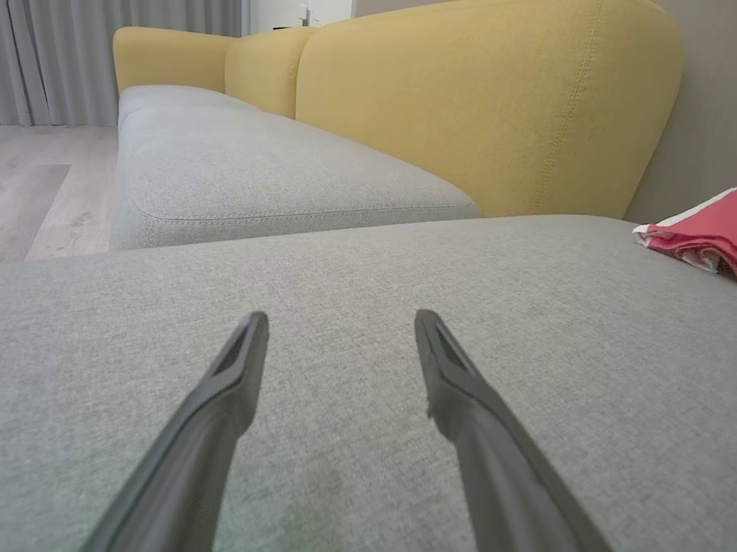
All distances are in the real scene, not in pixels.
**Question:** I want to know how far the point at (152, 38) is from the point at (687, 93).
**Answer:** Around 250.3 centimetres

**Question:** What's the distance to the point at (471, 171) from the camera position?
**Answer:** Around 73.2 centimetres

**Question:** Can you tell me whether the point at (61, 142) or the point at (687, 93) is closer to the camera?
**Answer:** The point at (687, 93)

**Question:** If you measured from the camera, would the point at (9, 72) or the point at (463, 228) be closer?
**Answer:** The point at (463, 228)

**Question:** At what distance from the camera does the point at (24, 422) appear?
**Answer:** Around 10.4 centimetres

**Question:** Could you tell me how far apart the point at (471, 171) and the point at (24, 422) really are?
**Answer:** Around 73.7 centimetres

**Question:** What distance is there between the point at (61, 142) and the point at (463, 228)?
**Answer:** Around 269.6 centimetres

**Question:** Give the depth of the point at (152, 38) relative to the camera.
**Answer:** Around 208.0 centimetres

